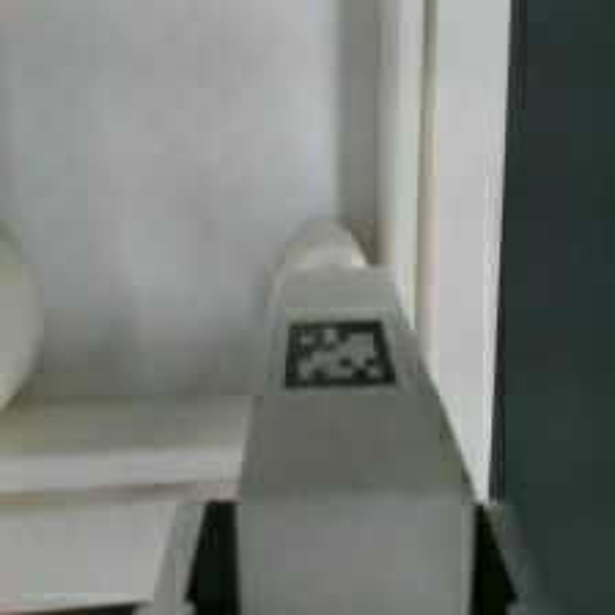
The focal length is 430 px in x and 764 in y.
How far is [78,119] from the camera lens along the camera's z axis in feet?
0.467

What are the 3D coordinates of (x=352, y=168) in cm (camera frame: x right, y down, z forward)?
(1.4, -2.6, 14.9)

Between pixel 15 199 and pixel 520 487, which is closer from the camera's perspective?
pixel 15 199

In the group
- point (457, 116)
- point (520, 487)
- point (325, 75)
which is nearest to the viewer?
point (457, 116)

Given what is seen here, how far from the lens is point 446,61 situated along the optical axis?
0.119 meters

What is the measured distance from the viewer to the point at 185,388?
6.18 inches

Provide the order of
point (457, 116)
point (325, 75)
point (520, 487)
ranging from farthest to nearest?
point (520, 487)
point (325, 75)
point (457, 116)

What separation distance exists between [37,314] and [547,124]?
18.0 centimetres

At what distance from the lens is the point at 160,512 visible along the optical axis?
13.6 cm

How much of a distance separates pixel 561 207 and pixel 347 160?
78 millimetres

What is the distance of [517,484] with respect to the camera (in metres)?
0.172

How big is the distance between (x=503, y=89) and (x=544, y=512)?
0.343 feet

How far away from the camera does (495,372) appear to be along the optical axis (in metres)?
0.164

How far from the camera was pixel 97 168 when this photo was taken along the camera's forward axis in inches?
5.71

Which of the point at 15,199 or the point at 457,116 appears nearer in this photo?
the point at 457,116

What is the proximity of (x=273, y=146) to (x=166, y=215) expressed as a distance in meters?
0.039

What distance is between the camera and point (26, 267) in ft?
0.482

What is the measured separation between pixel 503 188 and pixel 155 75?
121 mm

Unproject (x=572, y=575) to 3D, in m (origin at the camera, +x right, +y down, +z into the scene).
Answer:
(0.107, 0.063, 0.179)

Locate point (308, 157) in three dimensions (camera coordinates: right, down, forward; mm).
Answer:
(-1, -28, 148)

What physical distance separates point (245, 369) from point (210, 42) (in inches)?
2.51

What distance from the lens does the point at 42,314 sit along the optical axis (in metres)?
0.151
